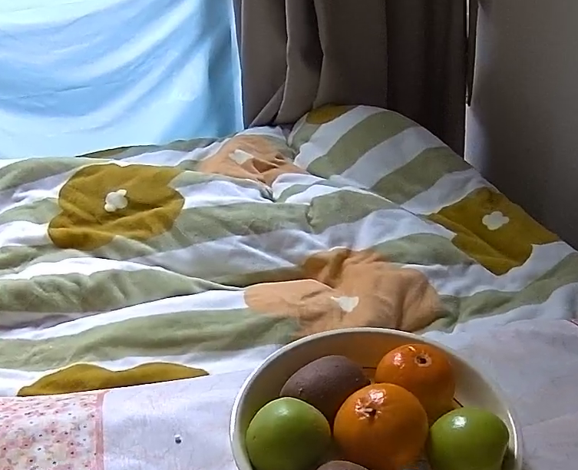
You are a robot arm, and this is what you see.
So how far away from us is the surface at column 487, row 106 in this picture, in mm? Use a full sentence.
The depth of the surface at column 487, row 106 is 1418 mm.
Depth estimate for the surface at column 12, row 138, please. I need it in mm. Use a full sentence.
The camera sees the surface at column 12, row 138 at a depth of 1414 mm.
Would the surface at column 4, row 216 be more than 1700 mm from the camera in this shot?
no
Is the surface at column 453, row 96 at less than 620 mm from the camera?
no
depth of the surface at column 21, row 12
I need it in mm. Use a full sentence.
The surface at column 21, row 12 is at a depth of 1302 mm.
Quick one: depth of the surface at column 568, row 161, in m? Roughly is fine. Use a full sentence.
From the viewpoint of this photo, the surface at column 568, row 161 is 1.16 m away.
